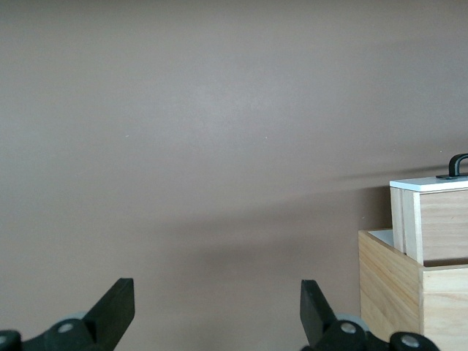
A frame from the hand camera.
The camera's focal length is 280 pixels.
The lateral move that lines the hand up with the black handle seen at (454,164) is 0.34 m to the right.
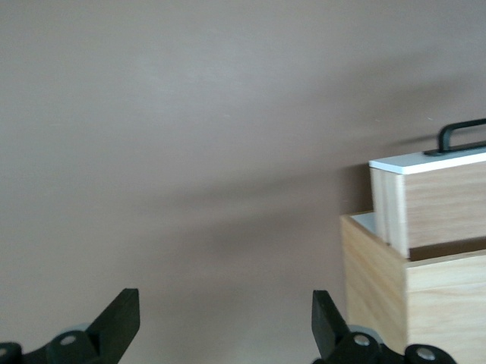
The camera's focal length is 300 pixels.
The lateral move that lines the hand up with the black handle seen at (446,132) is 0.26 m to the right.
